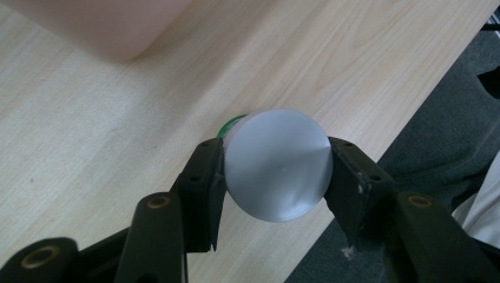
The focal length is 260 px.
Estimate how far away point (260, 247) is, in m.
0.173
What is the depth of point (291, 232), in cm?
17.8
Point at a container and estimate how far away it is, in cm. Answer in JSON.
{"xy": [277, 165], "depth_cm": 8.6}
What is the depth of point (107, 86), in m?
0.141
